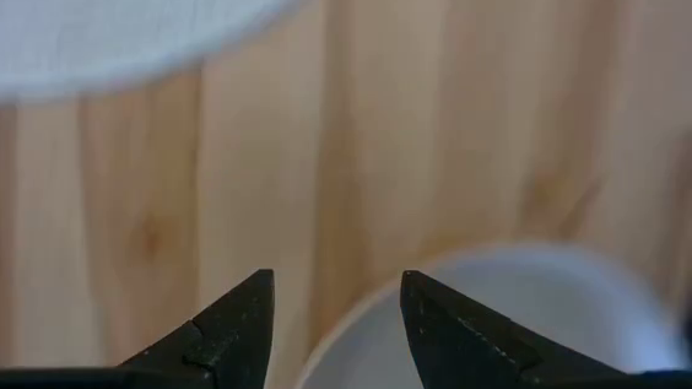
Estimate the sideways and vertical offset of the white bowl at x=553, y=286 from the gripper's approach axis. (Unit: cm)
Move the gripper 10.5 centimeters right and 3.7 centimeters down.

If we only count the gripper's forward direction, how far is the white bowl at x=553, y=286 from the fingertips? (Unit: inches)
2.5 inches along the approach axis.

